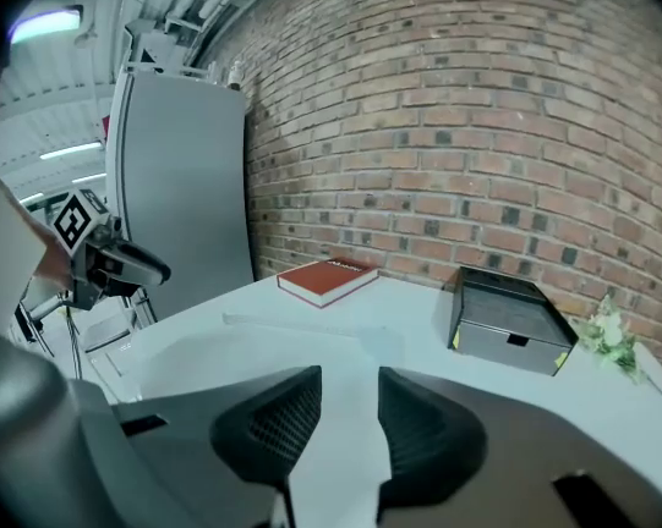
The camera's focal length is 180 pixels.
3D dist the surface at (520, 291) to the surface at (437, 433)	0.426 m
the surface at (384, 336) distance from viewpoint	0.296 m
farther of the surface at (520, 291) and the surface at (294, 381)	the surface at (520, 291)
